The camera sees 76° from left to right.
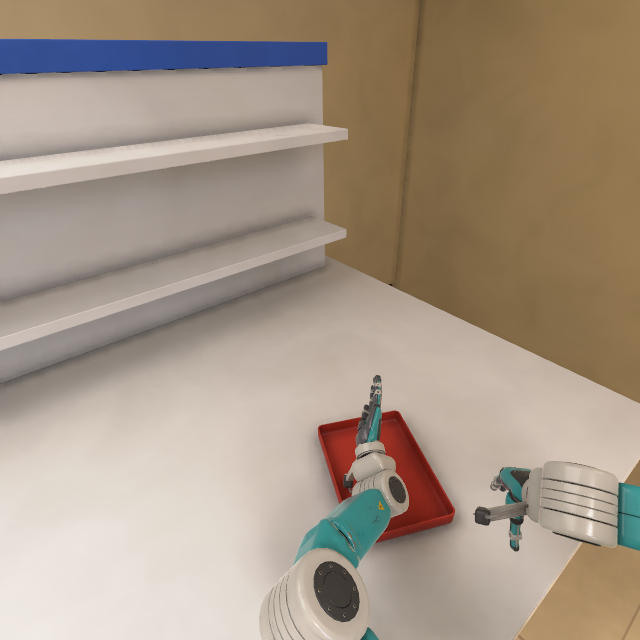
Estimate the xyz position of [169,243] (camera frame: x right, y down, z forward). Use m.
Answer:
(-0.374, -0.190, 1.010)

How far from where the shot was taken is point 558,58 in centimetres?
182.9

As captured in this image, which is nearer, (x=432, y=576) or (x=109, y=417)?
(x=432, y=576)

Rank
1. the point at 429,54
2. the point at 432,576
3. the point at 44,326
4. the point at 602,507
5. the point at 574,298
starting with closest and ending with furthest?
the point at 602,507 < the point at 432,576 < the point at 44,326 < the point at 574,298 < the point at 429,54

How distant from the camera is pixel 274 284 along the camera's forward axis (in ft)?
4.19

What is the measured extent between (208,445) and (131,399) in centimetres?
22.7

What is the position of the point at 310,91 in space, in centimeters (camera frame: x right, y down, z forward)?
(-2.5, -60.9, 108.3)

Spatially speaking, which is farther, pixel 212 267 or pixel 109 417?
pixel 212 267

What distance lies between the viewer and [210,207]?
1.04m

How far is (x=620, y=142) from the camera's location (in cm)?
176.2

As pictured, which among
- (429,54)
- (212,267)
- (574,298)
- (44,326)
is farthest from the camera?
(429,54)

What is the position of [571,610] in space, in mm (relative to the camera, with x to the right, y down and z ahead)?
(821, 948, 1327)

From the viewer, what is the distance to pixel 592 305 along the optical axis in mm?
2085

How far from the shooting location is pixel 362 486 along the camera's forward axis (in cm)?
56.0

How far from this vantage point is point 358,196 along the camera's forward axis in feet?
8.31

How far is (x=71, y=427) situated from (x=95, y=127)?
59.6 cm

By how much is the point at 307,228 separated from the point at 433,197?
5.619ft

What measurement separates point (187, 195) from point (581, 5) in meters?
1.88

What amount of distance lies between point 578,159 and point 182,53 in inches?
72.63

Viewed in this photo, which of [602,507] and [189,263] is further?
[189,263]

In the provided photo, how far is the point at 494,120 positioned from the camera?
7.027 feet

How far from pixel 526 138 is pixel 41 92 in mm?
2089

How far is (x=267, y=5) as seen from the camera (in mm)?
1740
